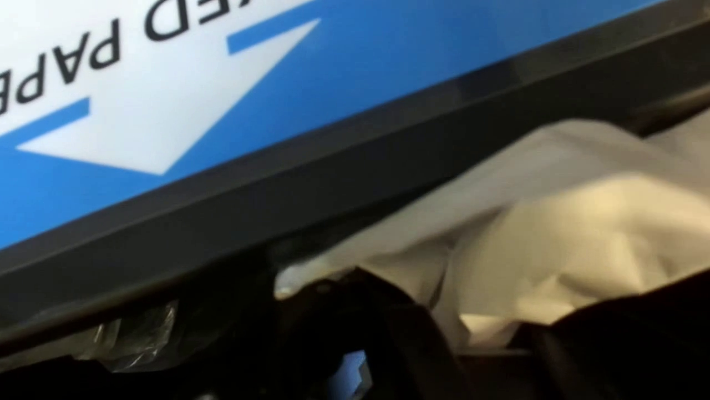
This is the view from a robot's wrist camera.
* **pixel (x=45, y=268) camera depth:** 0.11 m.
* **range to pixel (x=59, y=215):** 0.11 m.
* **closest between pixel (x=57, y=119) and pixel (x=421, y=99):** Pixel (x=421, y=99).
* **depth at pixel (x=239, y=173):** 0.10 m.
